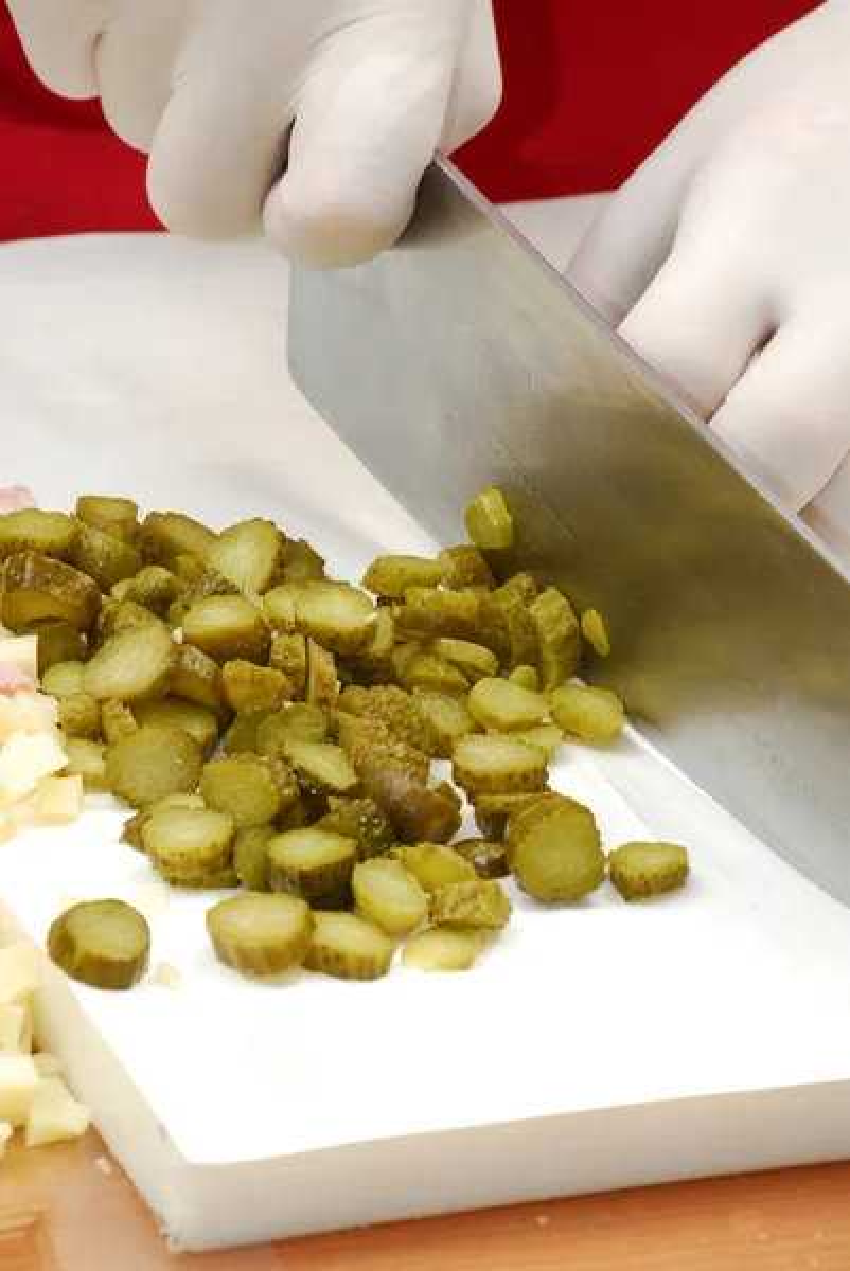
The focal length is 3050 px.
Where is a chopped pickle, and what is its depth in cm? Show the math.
Position in the image: (261, 933)
Edges: (206, 928), (312, 937)
Apparent size = √((312 - 206)² + (937 - 928)²) = 106 px
Physical size ≈ 1.9 cm
Depth = focal length × physical size / apparent size = 3050 × 1.9 / 106 = 54.7 cm
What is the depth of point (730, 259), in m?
0.651
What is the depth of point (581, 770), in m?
0.626
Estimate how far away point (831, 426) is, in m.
0.630
